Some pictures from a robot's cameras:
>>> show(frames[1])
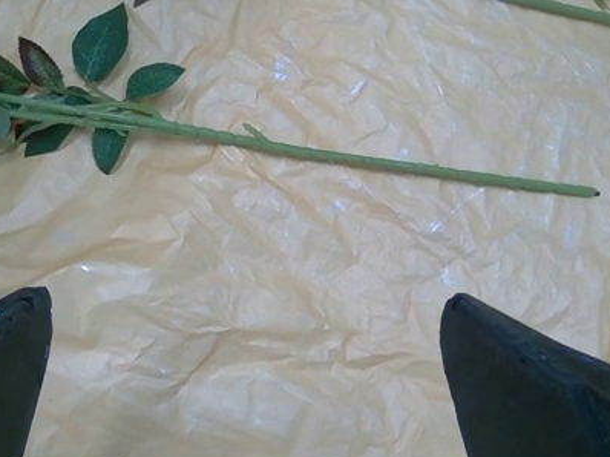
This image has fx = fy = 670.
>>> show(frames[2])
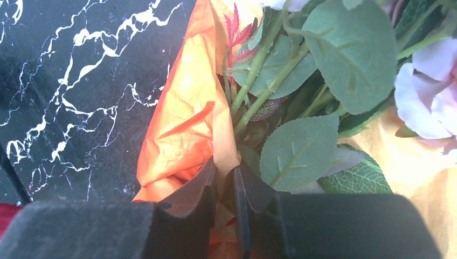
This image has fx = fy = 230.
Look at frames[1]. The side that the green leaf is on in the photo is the left.
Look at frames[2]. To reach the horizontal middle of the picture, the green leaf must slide left.
